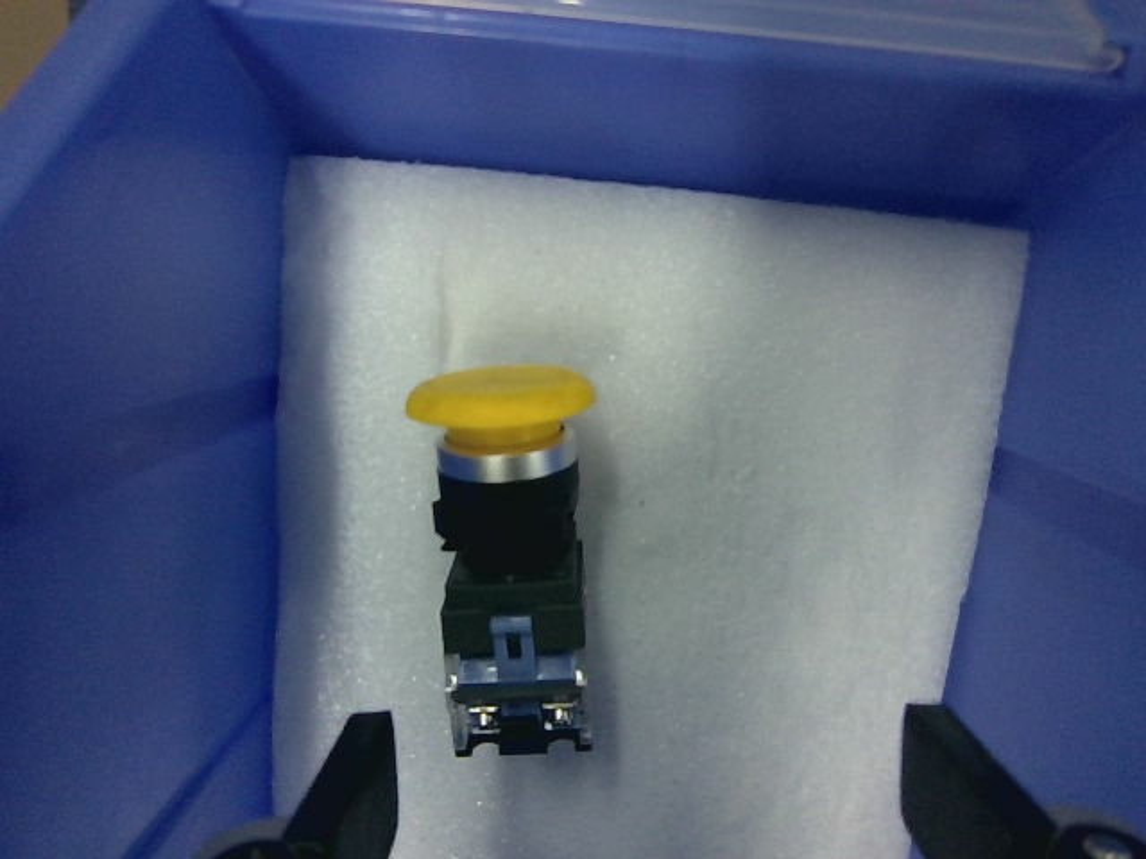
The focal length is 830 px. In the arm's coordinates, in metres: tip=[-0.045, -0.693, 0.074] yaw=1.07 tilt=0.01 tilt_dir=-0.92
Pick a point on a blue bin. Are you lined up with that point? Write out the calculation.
Blue bin: pixel (149, 142)
Where the gripper would land: (630, 642)
Offset right in the image ~ -0.083 m
Offset up in the image ~ 0.110 m
Image right, in the arm's axes = (cos(yaw), sin(yaw)) = (cos(1.07), sin(1.07)) = (0.480, 0.877)
Image up, in the arm's axes = (-sin(yaw), cos(yaw)) = (-0.877, 0.480)
Move = offset right * image right + offset up * image up = -0.083 * (0.480, 0.877) + 0.110 * (-0.877, 0.480) = (-0.136, -0.020) m
Target = tip + move = (-0.045, -0.693) + (-0.136, -0.020) = (-0.181, -0.713) m
Distance to move = sqrt((-0.136)**2 + (-0.020)**2) = 0.137 m
Lined up (within 0.02 m)? 0.137 >= 0.02, so no
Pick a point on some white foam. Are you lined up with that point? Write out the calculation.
White foam: pixel (794, 362)
Where the gripper would land: (630, 642)
Offset right in the image ~ 0.039 m
Offset up in the image ~ 0.069 m
Image right, in the arm's axes = (cos(yaw), sin(yaw)) = (cos(1.07), sin(1.07)) = (0.480, 0.877)
Image up, in the arm's axes = (-sin(yaw), cos(yaw)) = (-0.877, 0.480)
Move = offset right * image right + offset up * image up = 0.039 * (0.480, 0.877) + 0.069 * (-0.877, 0.480) = (-0.042, 0.067) m
Target = tip + move = (-0.045, -0.693) + (-0.042, 0.067) = (-0.087, -0.626) m
Distance to move = sqrt((-0.042)**2 + 0.067**2) = 0.079 m
Lined up (within 0.02 m)? 0.079 >= 0.02, so no
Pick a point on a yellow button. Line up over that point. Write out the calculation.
Yellow button: pixel (495, 410)
Where the gripper would land: (630, 642)
Offset right in the image ~ -0.027 m
Offset up in the image ~ 0.063 m
Image right, in the arm's axes = (cos(yaw), sin(yaw)) = (cos(1.07), sin(1.07)) = (0.480, 0.877)
Image up, in the arm's axes = (-sin(yaw), cos(yaw)) = (-0.877, 0.480)
Move = offset right * image right + offset up * image up = -0.027 * (0.480, 0.877) + 0.063 * (-0.877, 0.480) = (-0.068, 0.007) m
Target = tip + move = (-0.045, -0.693) + (-0.068, 0.007) = (-0.113, -0.686) m
Distance to move = sqrt((-0.068)**2 + 0.007**2) = 0.068 m
Lined up already (within 0.02 m)? 0.068 >= 0.02, so no
